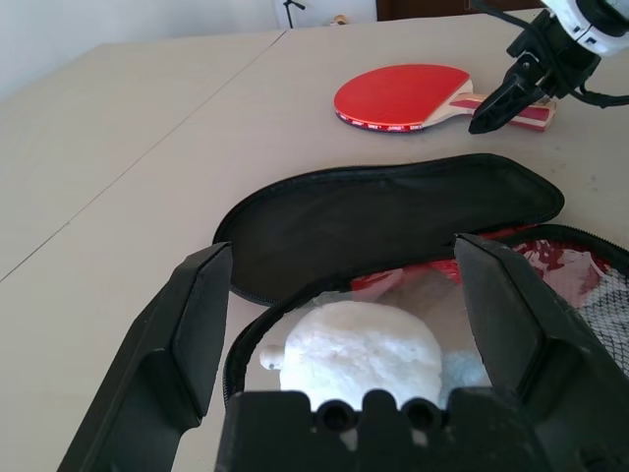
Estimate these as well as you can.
How far into the scene is the ping-pong paddle near (404, 97), counting from the camera? Use inches. Format: JSON
=> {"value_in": 18.8}
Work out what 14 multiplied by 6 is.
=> It's 84
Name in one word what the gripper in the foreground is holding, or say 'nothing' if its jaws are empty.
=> Nothing
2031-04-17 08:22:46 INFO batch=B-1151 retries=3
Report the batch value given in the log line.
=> The batch value is B-1151.
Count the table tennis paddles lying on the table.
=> One paddle
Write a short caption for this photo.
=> Robot grippers over a tabletop with an open pouch
Compute the norm of the vector from the point at (444, 179) to the point at (357, 424). Use inches. Format: JSON
=> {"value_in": 12.8}
